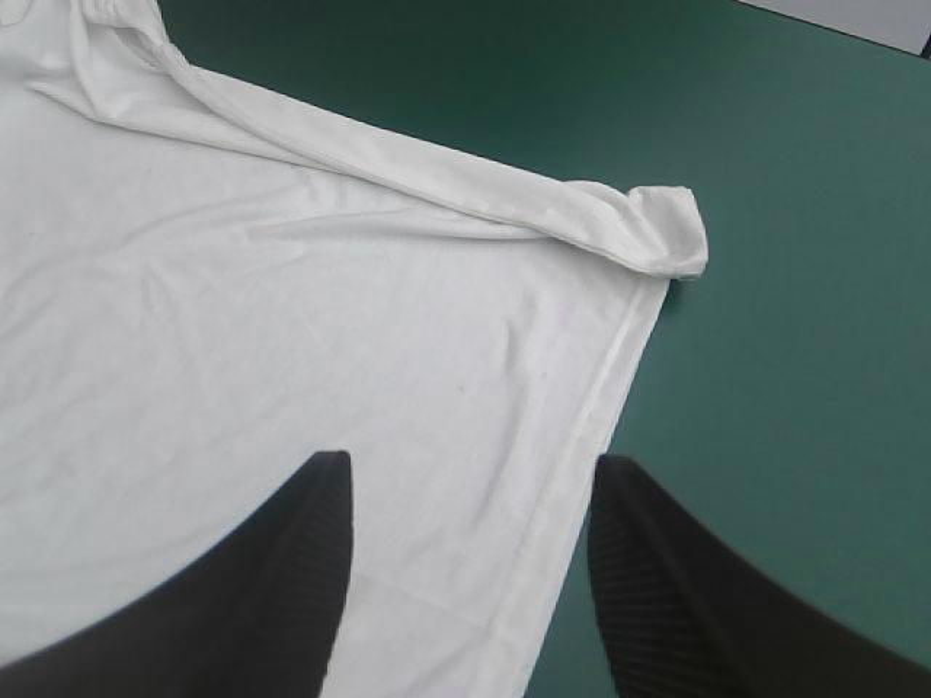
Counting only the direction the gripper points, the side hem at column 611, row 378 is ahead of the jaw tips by 279 millimetres.
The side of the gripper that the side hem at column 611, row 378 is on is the right.
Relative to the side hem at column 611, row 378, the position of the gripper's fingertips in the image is lower.
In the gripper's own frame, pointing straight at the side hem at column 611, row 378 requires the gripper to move down.
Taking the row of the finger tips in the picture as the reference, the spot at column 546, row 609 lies below it.
